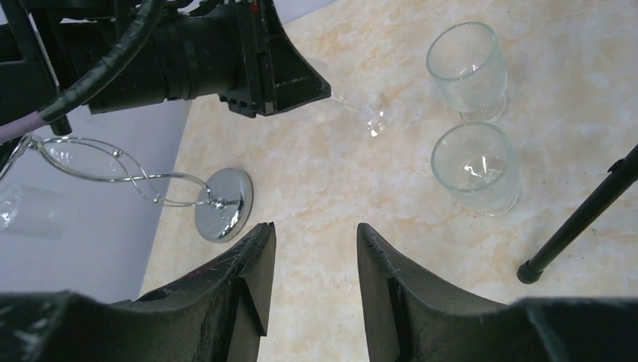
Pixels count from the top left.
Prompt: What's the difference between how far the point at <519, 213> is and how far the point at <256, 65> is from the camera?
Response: 10.5 cm.

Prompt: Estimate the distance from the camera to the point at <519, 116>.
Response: 38.7 cm.

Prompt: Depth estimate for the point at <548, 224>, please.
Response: 33.6 cm.

